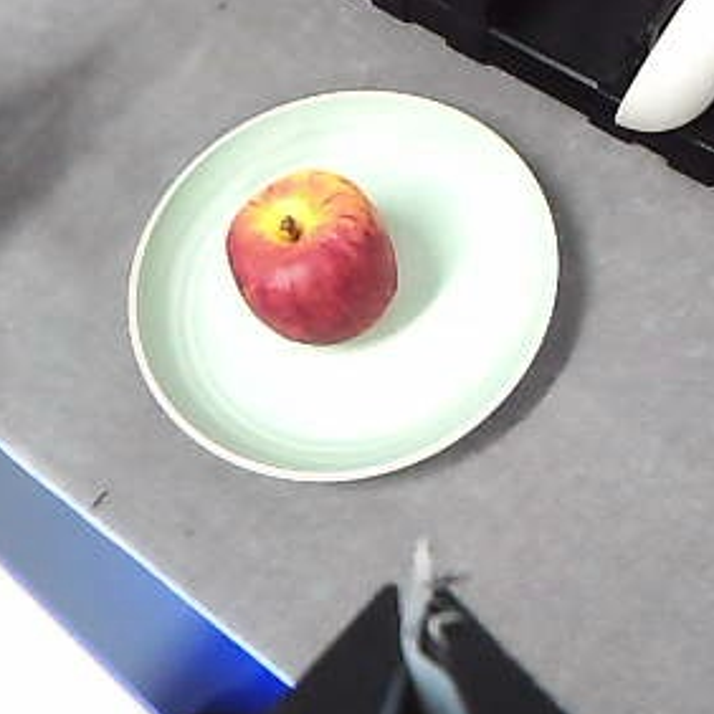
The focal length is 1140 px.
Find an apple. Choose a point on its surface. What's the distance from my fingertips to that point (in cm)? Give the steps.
Where the fingertips would meet: pixel (416, 614), depth: about 13.4 cm
Apple: pixel (310, 246), depth: about 47.6 cm
Forward = object depth - fingertip depth = 47.6 - 13.4 = 34.2 cm
Right of the fingertips: about -4.5 cm
Down from the fingertips: about -8.7 cm
Total distance = sqrt(forward^2 + right^2 + down^2) = sqrt(34.2^2 + (-4.5)^2 + (-8.7)^2) = 35.6 cm
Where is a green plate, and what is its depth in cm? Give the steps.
Pixel: (360, 408)
Opposite edges: (130, 286), (555, 286)
Apparent size = 555 - 130 = 425 px
Actual size: about 19.9 cm
Depth = focal length * actual size / apparent size = 1140 * 19.9 / 425 = 53.4 cm
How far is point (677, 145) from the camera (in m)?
0.53
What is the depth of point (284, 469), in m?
0.49
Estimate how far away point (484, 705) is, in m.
0.10
